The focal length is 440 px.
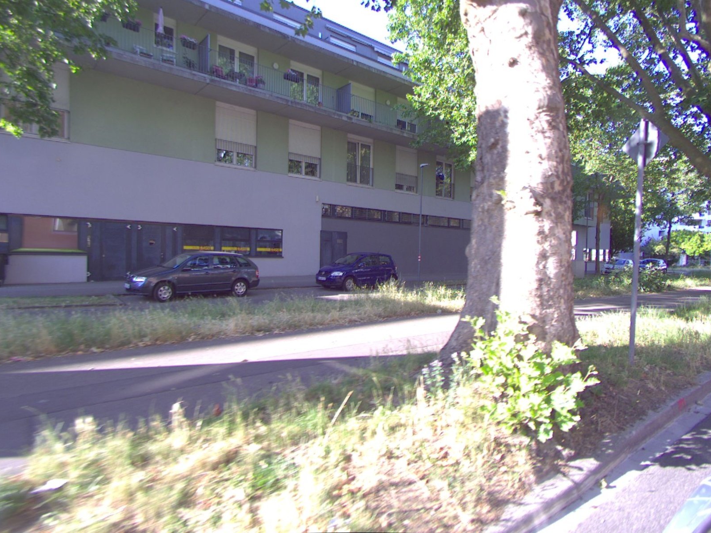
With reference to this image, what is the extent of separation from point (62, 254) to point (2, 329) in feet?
40.8

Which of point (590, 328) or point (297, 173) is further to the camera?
point (297, 173)

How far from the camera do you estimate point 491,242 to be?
3.97 m

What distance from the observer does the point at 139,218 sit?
18.2 metres

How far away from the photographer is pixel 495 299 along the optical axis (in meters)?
3.79

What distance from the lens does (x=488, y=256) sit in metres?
4.01

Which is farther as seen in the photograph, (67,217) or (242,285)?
(67,217)

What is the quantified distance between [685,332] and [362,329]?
5154mm

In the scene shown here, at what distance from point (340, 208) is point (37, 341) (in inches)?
849

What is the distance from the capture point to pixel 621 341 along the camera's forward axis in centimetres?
686

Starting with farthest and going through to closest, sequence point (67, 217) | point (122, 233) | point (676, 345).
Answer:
1. point (122, 233)
2. point (67, 217)
3. point (676, 345)

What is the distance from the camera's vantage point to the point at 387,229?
26844 millimetres

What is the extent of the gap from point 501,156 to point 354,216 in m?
21.3

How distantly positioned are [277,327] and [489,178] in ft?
14.7

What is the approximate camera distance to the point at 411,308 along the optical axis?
9553mm

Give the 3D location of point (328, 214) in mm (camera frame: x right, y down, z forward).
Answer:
(-1459, -2745, 24089)

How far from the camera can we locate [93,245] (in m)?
17.3

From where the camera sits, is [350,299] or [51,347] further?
[350,299]

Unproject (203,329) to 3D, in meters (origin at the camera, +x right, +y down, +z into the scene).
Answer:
(-2.30, 0.92, 6.77)

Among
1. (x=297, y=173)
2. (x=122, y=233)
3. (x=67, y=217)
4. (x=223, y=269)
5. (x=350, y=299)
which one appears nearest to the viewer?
(x=350, y=299)

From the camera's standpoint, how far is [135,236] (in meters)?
18.2

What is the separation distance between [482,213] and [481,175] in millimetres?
358

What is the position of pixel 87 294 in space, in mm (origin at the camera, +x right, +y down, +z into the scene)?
(-8093, 813, 13470)
